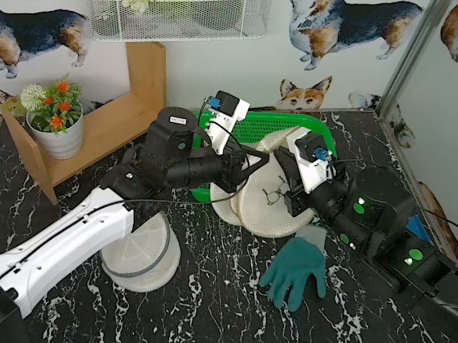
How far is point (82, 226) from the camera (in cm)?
51.1
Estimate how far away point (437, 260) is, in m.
0.523
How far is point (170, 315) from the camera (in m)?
0.870
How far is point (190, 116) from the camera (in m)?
0.590
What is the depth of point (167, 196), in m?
0.594
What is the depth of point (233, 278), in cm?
92.2
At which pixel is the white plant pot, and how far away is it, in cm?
(66, 144), 99.1 cm
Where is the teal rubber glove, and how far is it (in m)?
(302, 257), 0.952 m
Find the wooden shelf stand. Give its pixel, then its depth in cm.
(148, 78), 106.0 cm
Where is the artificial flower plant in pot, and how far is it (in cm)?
(54, 113), 94.2 cm
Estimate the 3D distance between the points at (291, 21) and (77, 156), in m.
0.636
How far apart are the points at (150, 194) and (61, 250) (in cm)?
13.8
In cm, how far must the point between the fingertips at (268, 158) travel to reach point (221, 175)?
10.4
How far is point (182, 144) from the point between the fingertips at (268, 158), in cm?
19.6
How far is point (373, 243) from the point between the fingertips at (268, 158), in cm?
22.3
